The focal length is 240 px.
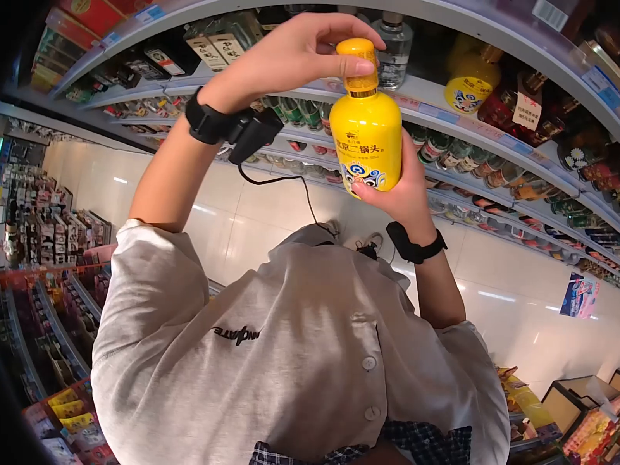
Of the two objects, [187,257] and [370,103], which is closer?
[370,103]

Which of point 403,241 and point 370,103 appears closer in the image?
point 370,103

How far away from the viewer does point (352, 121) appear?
237mm

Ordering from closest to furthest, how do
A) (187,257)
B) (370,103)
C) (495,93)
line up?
(370,103) < (187,257) < (495,93)

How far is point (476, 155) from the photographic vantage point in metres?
0.518

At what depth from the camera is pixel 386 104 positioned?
224 millimetres

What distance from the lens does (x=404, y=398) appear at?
14.4 cm

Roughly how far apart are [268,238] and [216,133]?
1493mm

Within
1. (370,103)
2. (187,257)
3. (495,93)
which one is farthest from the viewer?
(495,93)

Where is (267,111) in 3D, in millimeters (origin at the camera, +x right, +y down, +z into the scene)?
(-45, -119, 214)

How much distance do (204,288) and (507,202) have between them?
95.5cm

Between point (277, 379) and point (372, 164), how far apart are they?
0.235 meters

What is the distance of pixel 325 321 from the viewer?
20.0 centimetres

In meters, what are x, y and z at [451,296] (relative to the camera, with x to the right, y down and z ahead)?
(0.234, 0.109, 0.338)

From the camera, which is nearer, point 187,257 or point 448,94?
point 187,257

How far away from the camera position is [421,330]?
24.4cm

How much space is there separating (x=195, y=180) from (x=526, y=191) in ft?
3.014

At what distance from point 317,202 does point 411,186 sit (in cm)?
120.2

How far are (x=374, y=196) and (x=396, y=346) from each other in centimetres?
17.9

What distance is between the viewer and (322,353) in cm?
16.9

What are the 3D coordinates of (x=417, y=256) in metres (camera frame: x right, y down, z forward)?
(0.164, 0.037, 0.338)

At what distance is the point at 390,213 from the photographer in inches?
11.76

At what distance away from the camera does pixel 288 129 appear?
0.813m
